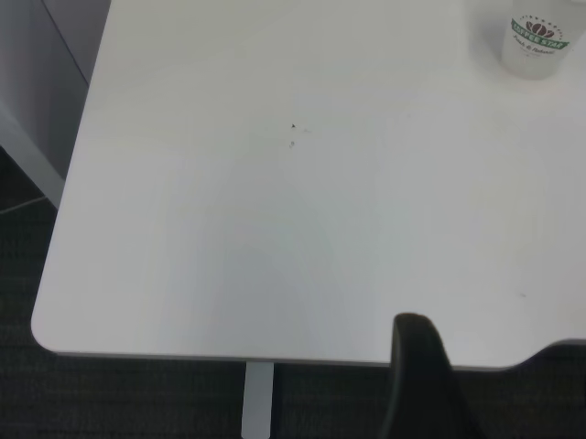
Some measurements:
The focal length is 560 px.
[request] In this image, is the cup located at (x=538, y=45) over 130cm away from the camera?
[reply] No
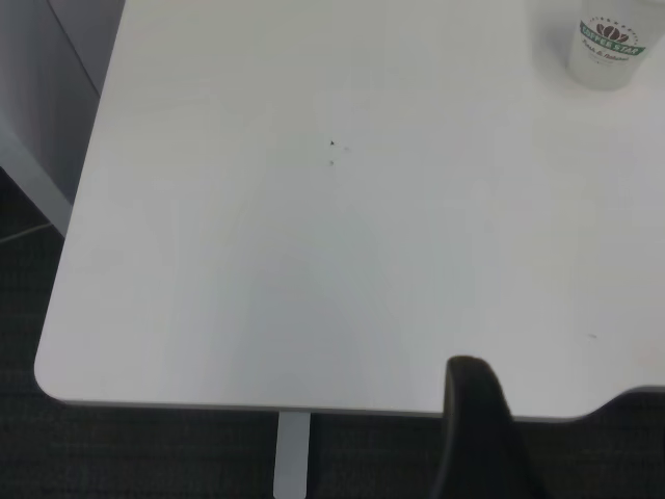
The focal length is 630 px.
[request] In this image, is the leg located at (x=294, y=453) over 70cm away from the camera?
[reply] Yes
